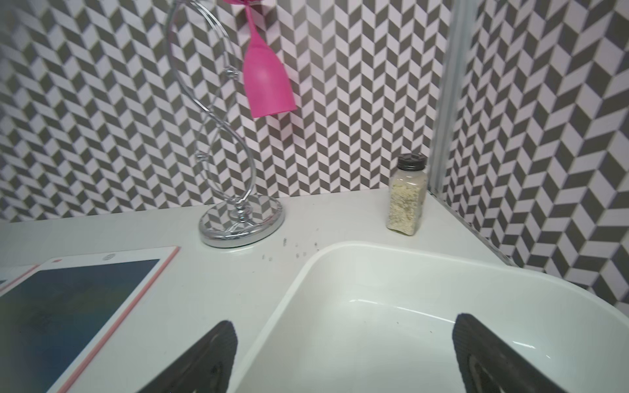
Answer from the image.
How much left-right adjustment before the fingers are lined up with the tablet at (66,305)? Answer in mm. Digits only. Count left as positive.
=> 299
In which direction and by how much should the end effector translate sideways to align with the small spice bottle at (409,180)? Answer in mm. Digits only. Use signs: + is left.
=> -129
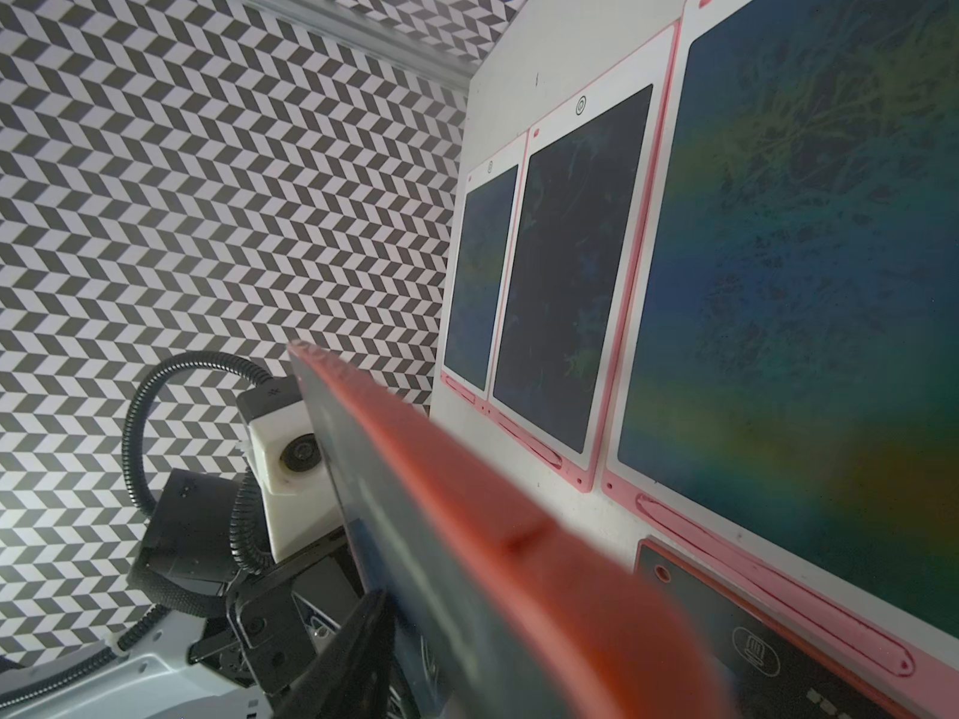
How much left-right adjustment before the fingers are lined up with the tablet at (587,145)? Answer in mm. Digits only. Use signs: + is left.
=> -95
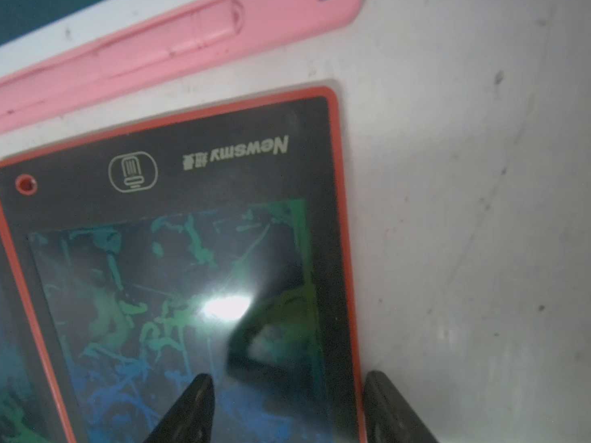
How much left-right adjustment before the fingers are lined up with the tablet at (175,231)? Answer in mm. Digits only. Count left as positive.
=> 31
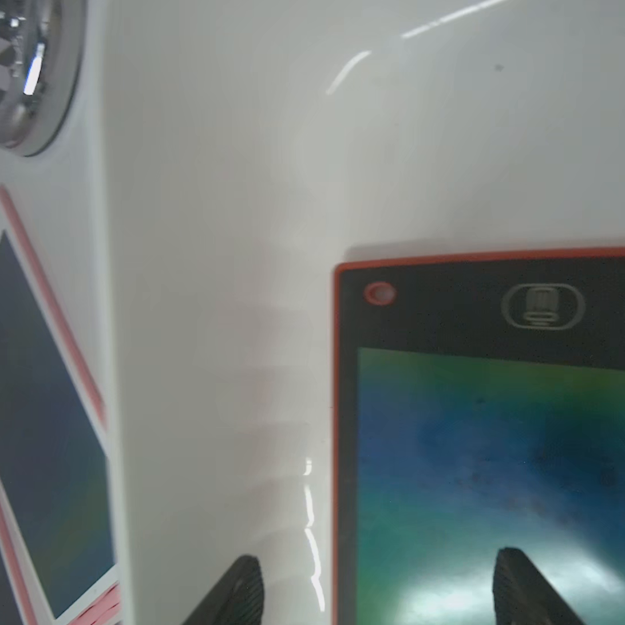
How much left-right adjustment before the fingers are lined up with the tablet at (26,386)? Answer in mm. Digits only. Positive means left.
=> 221
